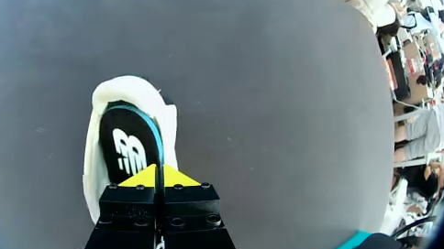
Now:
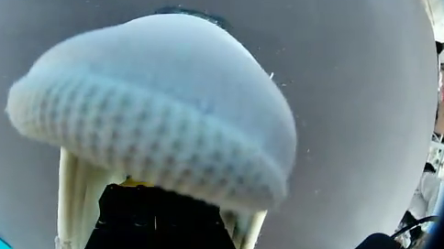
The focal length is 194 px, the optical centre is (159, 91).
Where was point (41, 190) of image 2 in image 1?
[53, 196]
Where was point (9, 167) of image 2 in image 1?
[25, 184]
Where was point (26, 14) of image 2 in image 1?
[39, 77]
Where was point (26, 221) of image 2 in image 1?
[36, 231]
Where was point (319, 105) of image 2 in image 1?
[227, 110]
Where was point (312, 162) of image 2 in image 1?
[235, 146]
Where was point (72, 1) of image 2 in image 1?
[72, 70]
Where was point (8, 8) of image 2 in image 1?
[24, 72]
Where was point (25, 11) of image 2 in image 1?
[38, 75]
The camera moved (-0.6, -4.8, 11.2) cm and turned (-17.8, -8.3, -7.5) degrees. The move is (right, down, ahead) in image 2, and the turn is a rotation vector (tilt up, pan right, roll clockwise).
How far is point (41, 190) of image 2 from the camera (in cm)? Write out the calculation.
In image 1: (53, 196)
Lens distortion: too large to triangulate
Depth ≈ 15.5 cm
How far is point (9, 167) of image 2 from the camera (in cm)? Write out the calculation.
In image 1: (25, 184)
Lens distortion: too large to triangulate
Depth ≈ 15.9 cm
